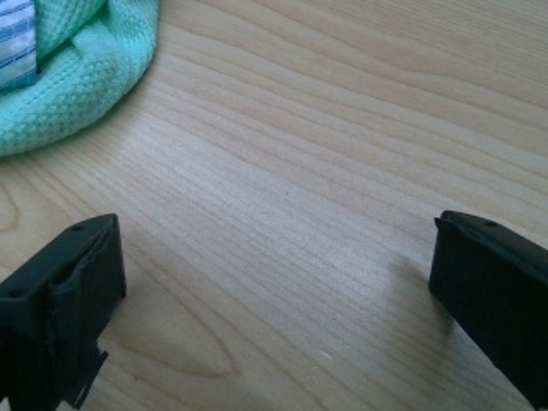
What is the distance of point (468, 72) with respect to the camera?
14.6 cm

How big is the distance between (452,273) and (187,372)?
6.5cm

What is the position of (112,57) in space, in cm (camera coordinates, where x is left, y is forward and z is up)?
(5.5, 12.1, 5.0)

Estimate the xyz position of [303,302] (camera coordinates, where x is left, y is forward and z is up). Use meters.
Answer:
(-0.008, 0.100, -0.026)

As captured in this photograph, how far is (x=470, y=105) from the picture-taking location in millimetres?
138

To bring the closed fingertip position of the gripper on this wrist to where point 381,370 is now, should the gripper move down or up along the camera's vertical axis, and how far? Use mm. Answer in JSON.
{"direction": "down", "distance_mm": 34}

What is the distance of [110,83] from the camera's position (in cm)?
11.9

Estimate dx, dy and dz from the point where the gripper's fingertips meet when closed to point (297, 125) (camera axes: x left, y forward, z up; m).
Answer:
(-0.007, 0.016, 0.034)

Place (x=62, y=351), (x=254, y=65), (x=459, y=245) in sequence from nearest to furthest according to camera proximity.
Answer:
(x=62, y=351), (x=459, y=245), (x=254, y=65)

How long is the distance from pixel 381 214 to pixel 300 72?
0.063 metres

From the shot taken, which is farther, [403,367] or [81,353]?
[403,367]

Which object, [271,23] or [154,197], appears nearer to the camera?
[154,197]

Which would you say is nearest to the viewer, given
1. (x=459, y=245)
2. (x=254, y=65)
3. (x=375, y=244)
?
(x=459, y=245)

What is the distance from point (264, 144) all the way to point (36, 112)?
7.3cm

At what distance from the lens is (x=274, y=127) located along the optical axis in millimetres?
128

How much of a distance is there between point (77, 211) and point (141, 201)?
0.019 m

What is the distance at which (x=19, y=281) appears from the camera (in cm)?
5.7

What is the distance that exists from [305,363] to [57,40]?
13.8 cm

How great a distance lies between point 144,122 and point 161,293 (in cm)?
6.1

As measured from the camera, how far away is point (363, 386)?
9.1cm

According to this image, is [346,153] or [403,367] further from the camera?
[346,153]

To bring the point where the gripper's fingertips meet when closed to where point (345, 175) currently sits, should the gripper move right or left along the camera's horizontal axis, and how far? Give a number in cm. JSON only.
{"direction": "right", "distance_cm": 2.2}

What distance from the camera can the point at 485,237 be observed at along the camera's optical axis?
2.96 inches

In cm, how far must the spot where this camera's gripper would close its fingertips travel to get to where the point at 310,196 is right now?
1.5

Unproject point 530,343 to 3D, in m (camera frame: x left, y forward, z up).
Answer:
(-0.042, 0.065, -0.023)

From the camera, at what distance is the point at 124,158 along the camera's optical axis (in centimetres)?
11.8

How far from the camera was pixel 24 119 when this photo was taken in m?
0.110
